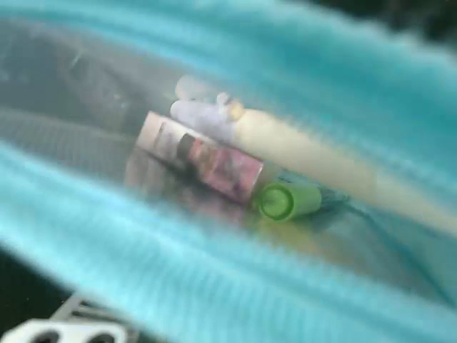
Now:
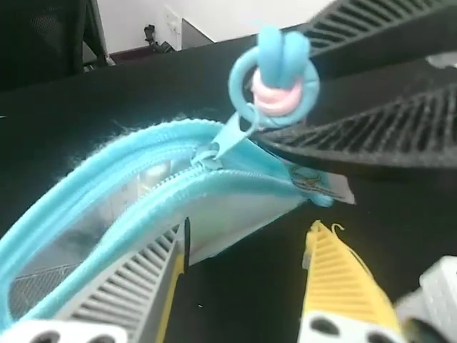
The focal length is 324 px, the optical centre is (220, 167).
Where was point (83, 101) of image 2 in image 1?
out of view
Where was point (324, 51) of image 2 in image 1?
out of view
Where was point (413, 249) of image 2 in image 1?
out of view
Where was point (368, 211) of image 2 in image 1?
out of view
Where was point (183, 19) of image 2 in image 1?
out of view
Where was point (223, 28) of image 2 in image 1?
out of view
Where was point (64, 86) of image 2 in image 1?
out of view
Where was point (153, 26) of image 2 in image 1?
out of view
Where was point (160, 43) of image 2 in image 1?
out of view
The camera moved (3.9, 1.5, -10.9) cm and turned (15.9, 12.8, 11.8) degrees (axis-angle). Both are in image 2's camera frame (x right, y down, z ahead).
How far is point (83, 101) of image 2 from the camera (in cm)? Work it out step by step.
Same point in image 1: out of view, so can't triangulate
Estimated depth: about 50.2 cm
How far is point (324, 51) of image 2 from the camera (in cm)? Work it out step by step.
Same point in image 1: out of view, so can't triangulate
Estimated depth: about 11.5 cm
